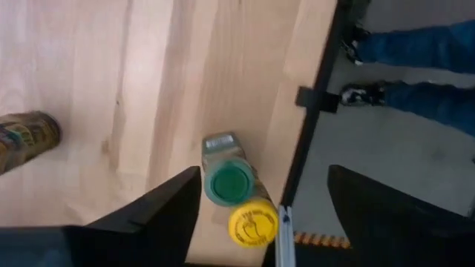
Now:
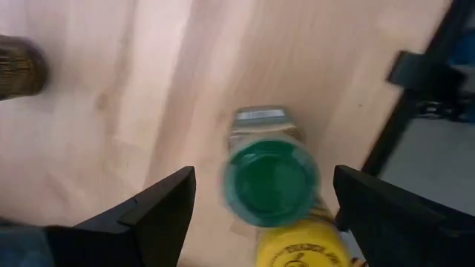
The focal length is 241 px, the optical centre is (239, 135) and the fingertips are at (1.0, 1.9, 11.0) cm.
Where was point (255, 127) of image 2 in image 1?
[218, 151]
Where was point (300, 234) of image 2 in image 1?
[249, 206]
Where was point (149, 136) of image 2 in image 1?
[143, 165]
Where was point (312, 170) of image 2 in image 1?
[252, 173]
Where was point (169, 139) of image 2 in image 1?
[158, 165]
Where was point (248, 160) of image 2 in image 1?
[217, 173]
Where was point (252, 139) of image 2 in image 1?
[218, 160]
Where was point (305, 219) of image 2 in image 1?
[250, 197]
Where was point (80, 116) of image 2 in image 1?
[89, 160]
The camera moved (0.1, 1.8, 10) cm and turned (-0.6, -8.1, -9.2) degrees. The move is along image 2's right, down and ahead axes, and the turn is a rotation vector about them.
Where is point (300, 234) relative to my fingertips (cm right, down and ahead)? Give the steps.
In image 1: (249, 206)
Lens distortion: small
With the camera's turn undone = (249, 206) rotated by (0.6, 8.1, 9.2) degrees = (272, 208)
Shift in x = 272 - 300 = -28 px
Pixels from centre = 272 - 239 = 33 px
Depth = (focal length * move right - pixels from centre * move ahead) / shift = (241 * 0.1 - 33 * 10) / (-28) = (24.1 - 330) / (-28) = -305.9 / (-28) = 10.9 cm
Right of the camera = (x - centre x) * depth / focal length = (300 - 239) * 10.9 / 241 = 2.8 cm
Down from the camera = (y - centre y) * depth / focal length = (234 - 135) * 10.9 / 241 = 4.5 cm
Offset = (right, down, depth) - fingertips = (2.8, 4.5, 10.9) - (1.0, 1.9, 11.0) = (1.8, 2.6, -0.1) cm
Would the fingertips close on that exact spot? no
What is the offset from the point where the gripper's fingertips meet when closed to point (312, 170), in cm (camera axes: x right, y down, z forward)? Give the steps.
In image 1: (252, 173)
Lens distortion: small
With the camera's turn undone = (252, 173) rotated by (0.6, 8.1, 9.2) degrees = (280, 175)
Shift in x = 280 - 312 = -32 px
Pixels from centre = 280 - 239 = 41 px
Depth = (focal length * move right - pixels from centre * move ahead) / shift = (241 * 0.1 - 41 * 10) / (-32) = (24.1 - 410) / (-32) = -385.9 / (-32) = 12.1 cm
Right of the camera = (x - centre x) * depth / focal length = (312 - 239) * 12.1 / 241 = 3.7 cm
Down from the camera = (y - centre y) * depth / focal length = (170 - 135) * 12.1 / 241 = 1.8 cm
Offset = (right, down, depth) - fingertips = (3.7, 1.8, 12.1) - (1.0, 1.9, 11.0) = (2.7, -0.1, 1.1) cm
Would the fingertips close on that exact spot? maybe
